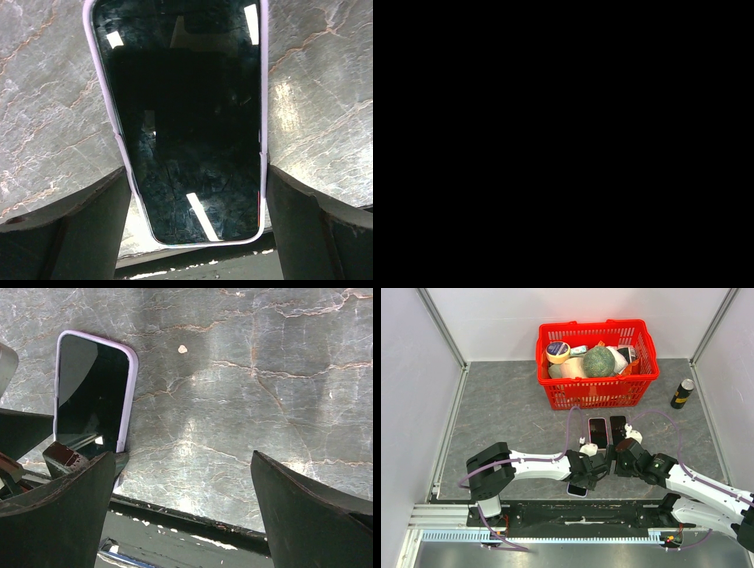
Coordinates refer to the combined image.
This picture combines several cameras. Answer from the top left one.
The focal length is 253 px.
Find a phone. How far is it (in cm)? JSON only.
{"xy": [184, 116], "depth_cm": 12.5}
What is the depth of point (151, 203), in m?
0.15
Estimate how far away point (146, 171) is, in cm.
14.0
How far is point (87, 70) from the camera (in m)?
0.12
